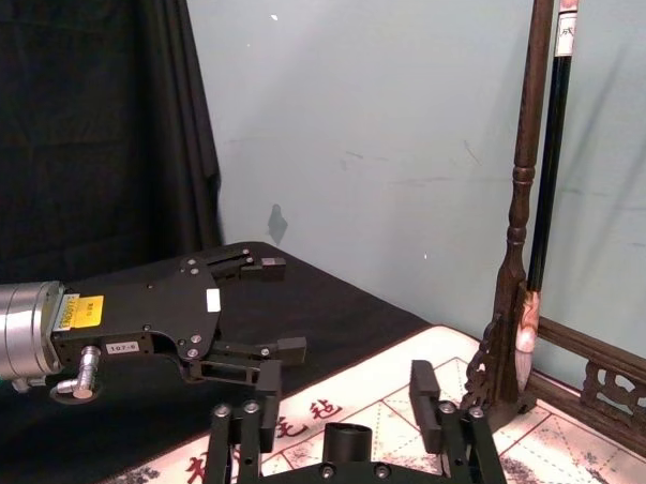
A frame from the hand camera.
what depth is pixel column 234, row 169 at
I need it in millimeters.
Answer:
865
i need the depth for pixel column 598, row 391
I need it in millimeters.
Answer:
261
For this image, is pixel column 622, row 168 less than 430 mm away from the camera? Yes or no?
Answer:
yes
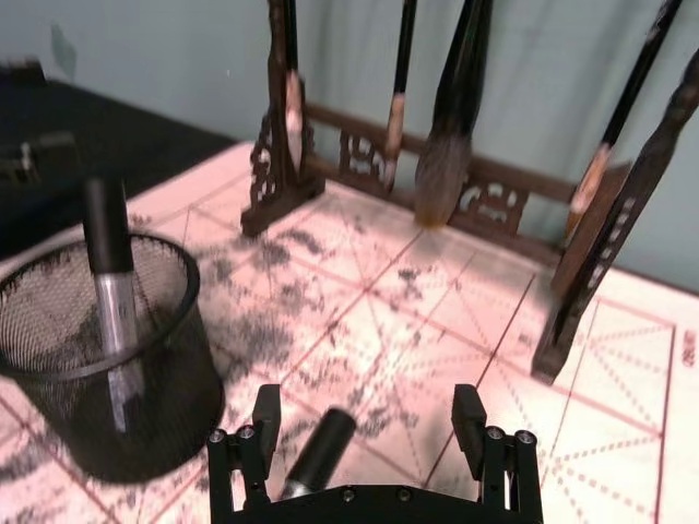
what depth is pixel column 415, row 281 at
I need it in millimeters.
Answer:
336
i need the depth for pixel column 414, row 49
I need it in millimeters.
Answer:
365
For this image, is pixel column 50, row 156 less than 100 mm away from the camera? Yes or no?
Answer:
no
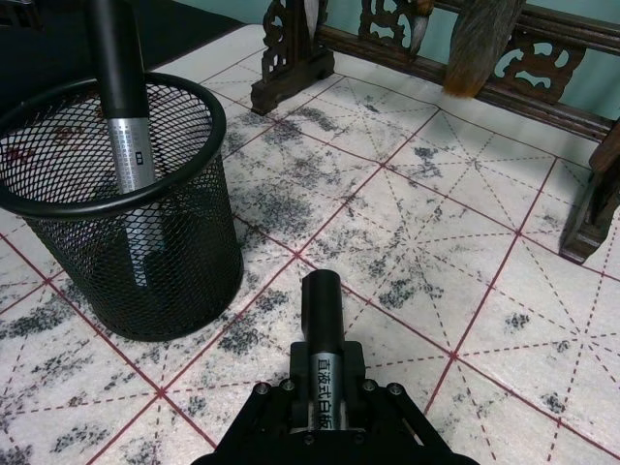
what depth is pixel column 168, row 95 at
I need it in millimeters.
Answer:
176
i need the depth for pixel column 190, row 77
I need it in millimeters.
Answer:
361
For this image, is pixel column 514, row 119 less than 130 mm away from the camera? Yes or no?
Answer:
no
